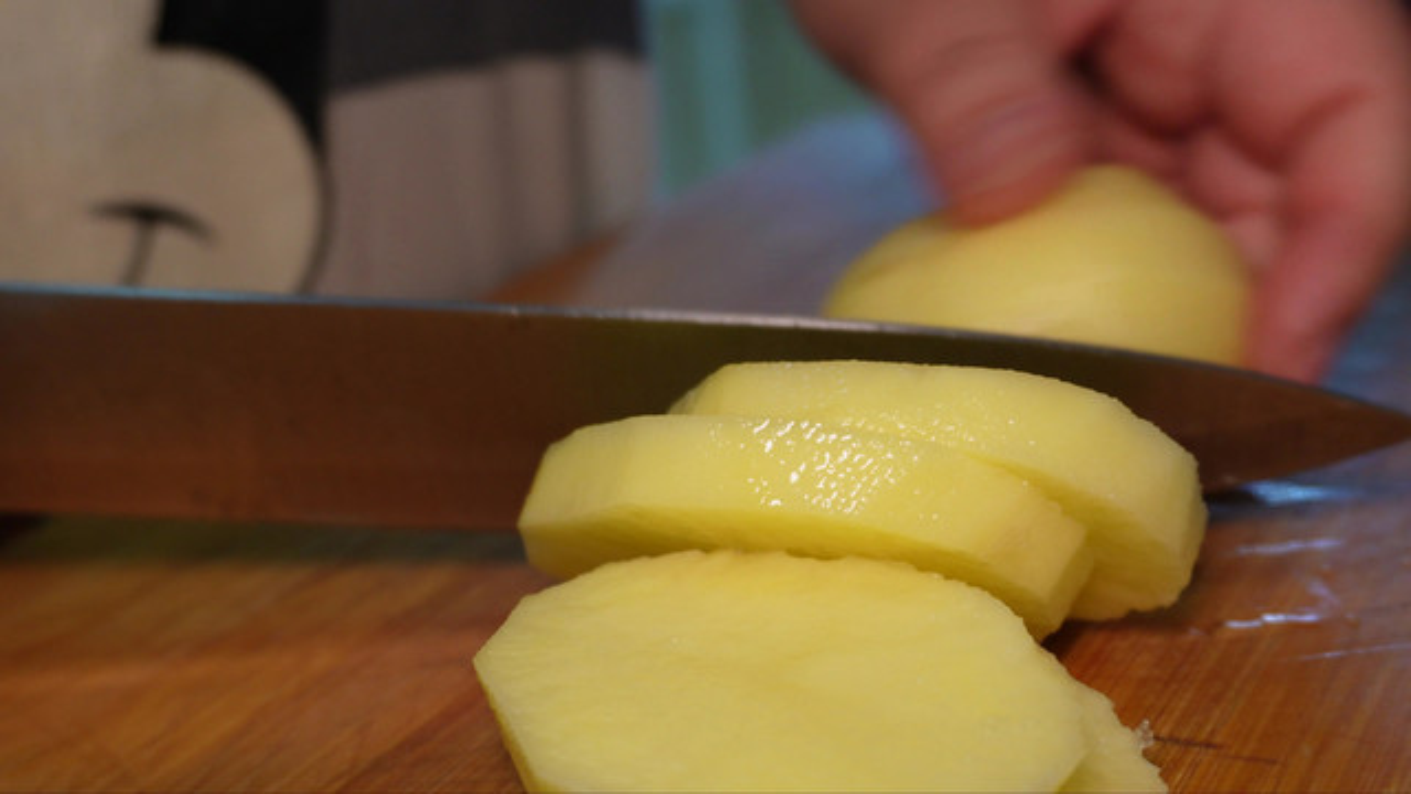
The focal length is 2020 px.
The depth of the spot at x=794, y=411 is 0.24 meters.
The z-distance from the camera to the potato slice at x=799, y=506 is 0.23 meters.
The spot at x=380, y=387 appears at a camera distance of 0.27 meters.
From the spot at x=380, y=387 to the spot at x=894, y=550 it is 0.08 meters.
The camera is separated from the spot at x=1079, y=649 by 0.25 meters.
